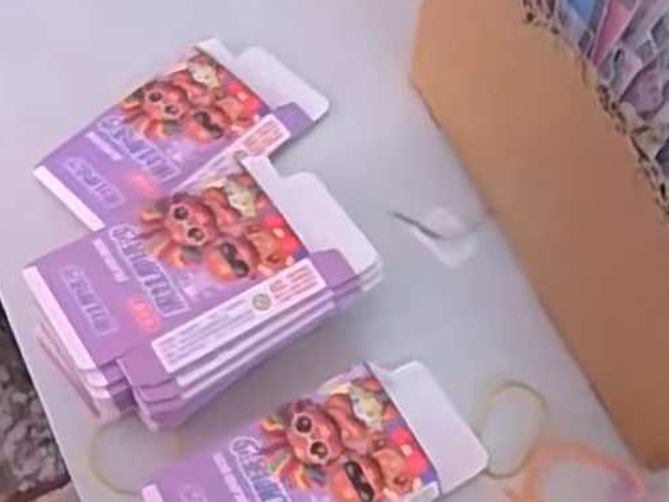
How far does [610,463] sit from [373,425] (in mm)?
119

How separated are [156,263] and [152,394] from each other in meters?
0.065

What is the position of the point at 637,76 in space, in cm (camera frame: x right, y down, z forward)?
(13.6, -7.8, 41.6)

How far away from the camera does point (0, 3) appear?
0.702 m

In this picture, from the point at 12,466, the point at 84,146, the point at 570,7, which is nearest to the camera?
the point at 570,7

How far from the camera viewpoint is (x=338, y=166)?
0.522 meters

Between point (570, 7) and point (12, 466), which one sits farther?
point (12, 466)

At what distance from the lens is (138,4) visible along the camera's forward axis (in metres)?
0.694

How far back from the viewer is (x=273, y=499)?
0.417m

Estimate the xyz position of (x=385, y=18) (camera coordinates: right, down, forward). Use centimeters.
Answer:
(3.9, -17.7, 70.8)

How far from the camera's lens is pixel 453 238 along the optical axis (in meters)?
0.502

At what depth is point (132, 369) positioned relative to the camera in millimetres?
415

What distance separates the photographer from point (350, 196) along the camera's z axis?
20.38 inches

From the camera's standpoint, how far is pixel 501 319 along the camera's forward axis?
0.479 metres

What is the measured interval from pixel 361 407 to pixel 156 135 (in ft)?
0.642

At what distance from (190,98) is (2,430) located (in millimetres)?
755

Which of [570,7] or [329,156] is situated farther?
[329,156]

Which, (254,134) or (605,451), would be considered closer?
(605,451)

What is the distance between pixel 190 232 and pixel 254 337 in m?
0.062

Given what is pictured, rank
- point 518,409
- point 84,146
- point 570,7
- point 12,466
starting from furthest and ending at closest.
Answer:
point 12,466, point 84,146, point 518,409, point 570,7

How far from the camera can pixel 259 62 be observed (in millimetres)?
555

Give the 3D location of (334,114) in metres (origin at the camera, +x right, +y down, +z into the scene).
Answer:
(0.000, -0.078, 0.532)

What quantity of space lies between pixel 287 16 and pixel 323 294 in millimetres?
330
